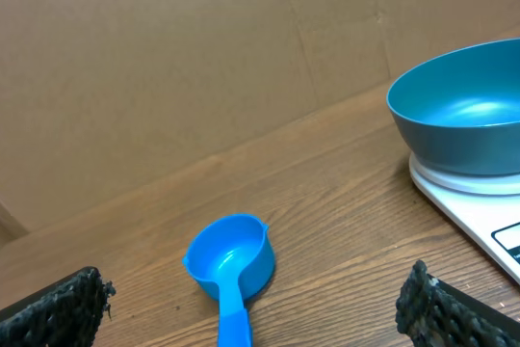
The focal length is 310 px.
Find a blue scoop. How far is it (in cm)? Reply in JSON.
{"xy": [228, 260], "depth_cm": 34.7}
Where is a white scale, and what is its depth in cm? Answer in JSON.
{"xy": [506, 208], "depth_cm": 25.2}
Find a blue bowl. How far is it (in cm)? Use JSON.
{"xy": [476, 102], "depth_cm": 34.1}
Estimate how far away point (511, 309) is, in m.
0.214
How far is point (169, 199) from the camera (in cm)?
54.0
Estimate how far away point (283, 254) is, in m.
0.334
